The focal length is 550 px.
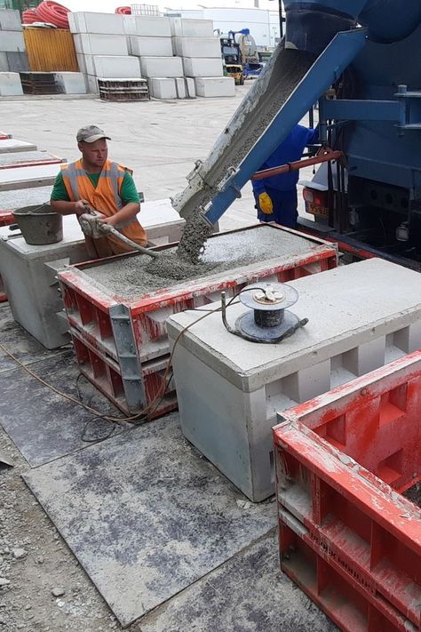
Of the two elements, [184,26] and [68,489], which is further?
[184,26]

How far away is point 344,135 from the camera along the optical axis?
503cm

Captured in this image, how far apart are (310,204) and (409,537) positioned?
4.45m

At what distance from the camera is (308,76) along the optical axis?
3.81m

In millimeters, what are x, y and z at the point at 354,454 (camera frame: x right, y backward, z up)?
(626, -2402, -601)

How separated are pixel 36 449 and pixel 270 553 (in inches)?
62.9

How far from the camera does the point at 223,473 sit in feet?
9.70

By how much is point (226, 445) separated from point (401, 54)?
3.30 meters

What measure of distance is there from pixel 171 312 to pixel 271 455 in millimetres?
1094

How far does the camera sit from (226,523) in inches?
105

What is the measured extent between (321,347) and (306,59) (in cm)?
266

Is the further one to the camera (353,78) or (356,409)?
(353,78)

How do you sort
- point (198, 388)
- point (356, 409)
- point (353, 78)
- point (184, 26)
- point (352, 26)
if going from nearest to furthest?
point (356, 409) < point (198, 388) < point (352, 26) < point (353, 78) < point (184, 26)

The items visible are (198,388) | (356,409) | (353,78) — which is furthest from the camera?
(353,78)

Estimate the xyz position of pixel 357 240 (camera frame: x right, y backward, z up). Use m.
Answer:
(1.42, -5.34, 0.73)

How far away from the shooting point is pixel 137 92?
969 inches

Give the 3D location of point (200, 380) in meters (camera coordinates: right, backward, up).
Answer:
(-0.05, -2.81, -0.33)

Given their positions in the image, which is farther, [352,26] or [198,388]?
[352,26]

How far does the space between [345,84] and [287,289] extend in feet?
9.50

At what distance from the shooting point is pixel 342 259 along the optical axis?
5.45m

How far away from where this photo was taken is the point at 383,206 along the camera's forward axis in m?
5.08

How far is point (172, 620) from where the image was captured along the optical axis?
2223 mm

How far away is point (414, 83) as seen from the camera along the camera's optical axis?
4207 mm
